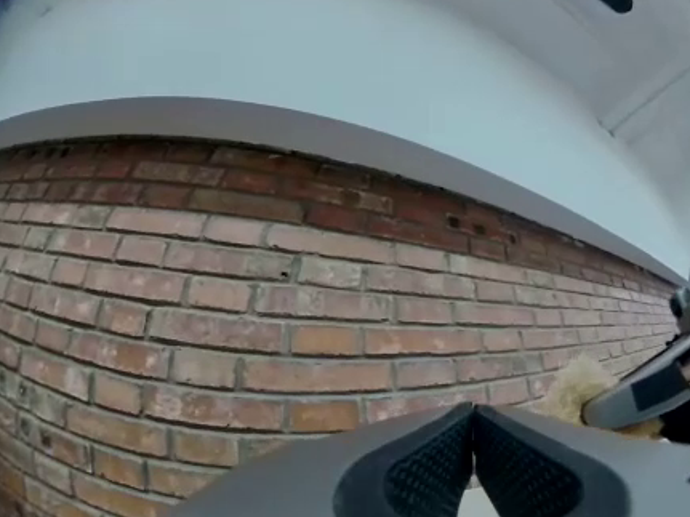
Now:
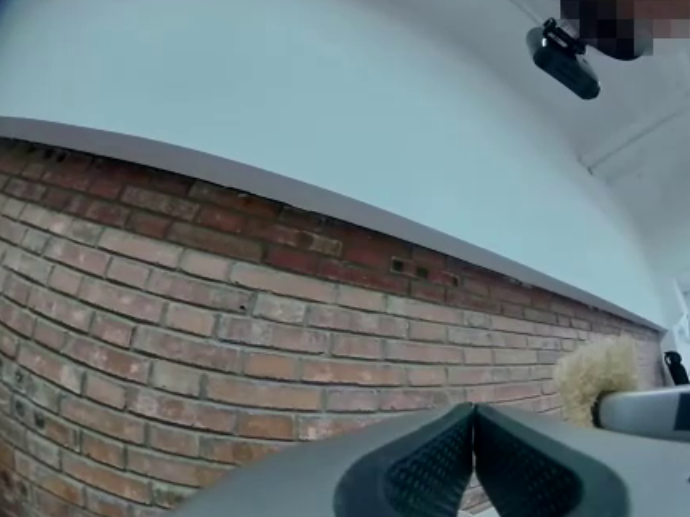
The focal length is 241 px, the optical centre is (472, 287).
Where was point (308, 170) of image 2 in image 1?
[353, 113]
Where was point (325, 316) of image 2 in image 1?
[385, 277]
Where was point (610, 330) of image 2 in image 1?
[656, 292]
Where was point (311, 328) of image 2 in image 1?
[370, 293]
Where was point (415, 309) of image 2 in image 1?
[479, 268]
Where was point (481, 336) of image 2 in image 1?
[547, 297]
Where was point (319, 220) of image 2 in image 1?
[363, 177]
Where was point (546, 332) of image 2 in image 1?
[604, 292]
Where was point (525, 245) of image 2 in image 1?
[578, 197]
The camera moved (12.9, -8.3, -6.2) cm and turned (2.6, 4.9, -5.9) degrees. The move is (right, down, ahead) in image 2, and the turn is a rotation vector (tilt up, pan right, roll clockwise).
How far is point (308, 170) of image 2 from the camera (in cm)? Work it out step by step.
In image 1: (353, 113)
Lens distortion: too large to triangulate
Estimated depth ≈ 42.8 cm
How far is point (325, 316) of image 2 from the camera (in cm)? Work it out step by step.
In image 1: (385, 277)
Lens distortion: too large to triangulate
Estimated depth ≈ 50.2 cm
